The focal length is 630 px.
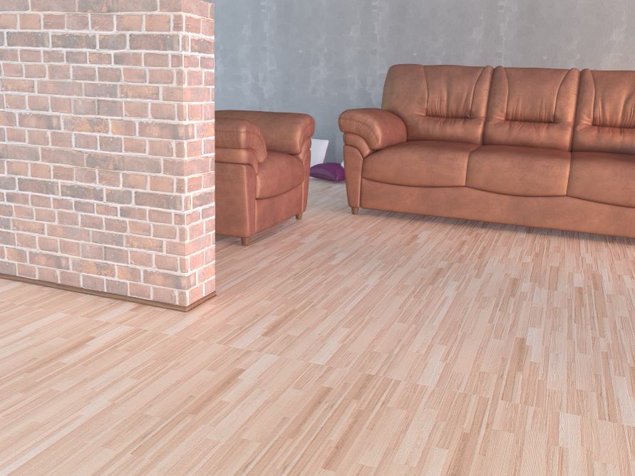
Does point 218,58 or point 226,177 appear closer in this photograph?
point 226,177

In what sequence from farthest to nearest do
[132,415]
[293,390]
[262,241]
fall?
[262,241]
[293,390]
[132,415]

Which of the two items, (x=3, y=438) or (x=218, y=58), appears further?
(x=218, y=58)

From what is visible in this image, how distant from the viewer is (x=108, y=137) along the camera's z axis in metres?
2.21

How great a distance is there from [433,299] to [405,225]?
1.33 m

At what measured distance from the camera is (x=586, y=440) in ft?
4.95

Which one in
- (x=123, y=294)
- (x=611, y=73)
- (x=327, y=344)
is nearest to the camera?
(x=327, y=344)

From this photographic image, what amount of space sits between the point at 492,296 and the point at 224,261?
1187 mm

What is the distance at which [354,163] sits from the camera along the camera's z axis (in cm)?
391

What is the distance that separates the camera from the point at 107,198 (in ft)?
7.45

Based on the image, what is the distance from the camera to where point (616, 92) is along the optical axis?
394cm

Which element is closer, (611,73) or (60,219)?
(60,219)

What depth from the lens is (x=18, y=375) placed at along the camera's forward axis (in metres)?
1.74

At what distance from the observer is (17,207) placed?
244 centimetres

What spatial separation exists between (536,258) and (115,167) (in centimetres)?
204

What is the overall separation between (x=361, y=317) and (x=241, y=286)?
1.82 feet

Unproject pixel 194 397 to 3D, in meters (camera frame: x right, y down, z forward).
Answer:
(-0.32, 0.42, 1.65)

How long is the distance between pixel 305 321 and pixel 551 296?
1.06m

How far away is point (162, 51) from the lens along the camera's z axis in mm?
2064

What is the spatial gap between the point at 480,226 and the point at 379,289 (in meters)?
1.45

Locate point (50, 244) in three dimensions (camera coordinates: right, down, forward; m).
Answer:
(-1.01, 0.03, 2.41)

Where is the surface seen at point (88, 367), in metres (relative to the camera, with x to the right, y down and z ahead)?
(-0.65, 0.37, 1.80)

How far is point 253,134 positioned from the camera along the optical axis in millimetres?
3004
